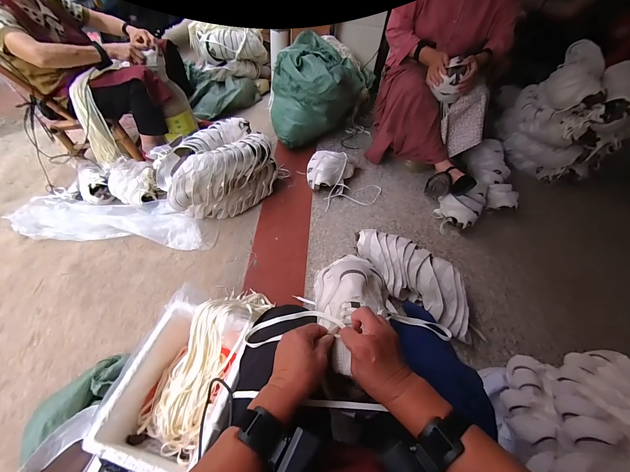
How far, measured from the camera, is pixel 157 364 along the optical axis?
0.71m

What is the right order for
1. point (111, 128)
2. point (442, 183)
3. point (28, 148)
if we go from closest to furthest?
point (442, 183), point (111, 128), point (28, 148)

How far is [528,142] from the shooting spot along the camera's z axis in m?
1.36

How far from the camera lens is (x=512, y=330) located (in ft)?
3.05

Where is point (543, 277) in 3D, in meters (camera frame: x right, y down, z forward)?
(0.901, 0.165, 1.083)

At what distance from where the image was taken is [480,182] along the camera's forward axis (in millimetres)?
1233

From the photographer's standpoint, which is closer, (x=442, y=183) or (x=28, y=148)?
(x=442, y=183)

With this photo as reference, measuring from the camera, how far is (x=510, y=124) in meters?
1.42

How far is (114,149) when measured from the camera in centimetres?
131.8

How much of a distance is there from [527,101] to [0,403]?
2301 millimetres

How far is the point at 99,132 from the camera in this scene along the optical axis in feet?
4.05

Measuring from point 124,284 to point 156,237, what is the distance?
0.20m

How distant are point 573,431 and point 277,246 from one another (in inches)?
35.97

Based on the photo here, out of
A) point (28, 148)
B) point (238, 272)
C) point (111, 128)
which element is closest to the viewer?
point (238, 272)

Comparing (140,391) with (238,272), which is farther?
(238,272)

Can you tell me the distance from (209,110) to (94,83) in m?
0.64

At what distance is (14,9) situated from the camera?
96.4 centimetres

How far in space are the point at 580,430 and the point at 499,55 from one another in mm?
1299

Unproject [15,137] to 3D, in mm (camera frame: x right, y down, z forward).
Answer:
(-1550, -511, 1419)

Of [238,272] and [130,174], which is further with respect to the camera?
[130,174]

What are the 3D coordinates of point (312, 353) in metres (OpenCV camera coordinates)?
(-0.003, 0.156, 0.364)

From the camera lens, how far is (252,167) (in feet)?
3.56

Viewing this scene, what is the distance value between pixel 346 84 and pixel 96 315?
1.31 m
